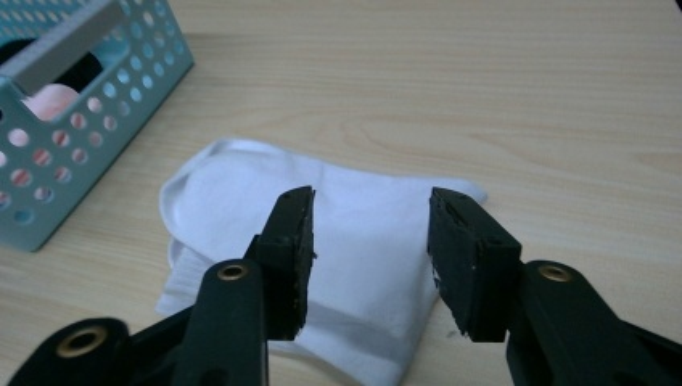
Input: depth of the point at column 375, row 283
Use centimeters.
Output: 16.7 cm
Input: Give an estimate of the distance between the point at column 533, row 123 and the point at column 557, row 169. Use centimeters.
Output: 3.8 cm
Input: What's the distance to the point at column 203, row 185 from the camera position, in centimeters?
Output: 18.3 cm
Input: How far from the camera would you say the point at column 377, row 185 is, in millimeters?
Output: 198 mm
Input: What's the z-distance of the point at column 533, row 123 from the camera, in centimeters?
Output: 21.8 cm
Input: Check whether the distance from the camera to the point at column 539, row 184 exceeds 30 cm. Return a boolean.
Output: false
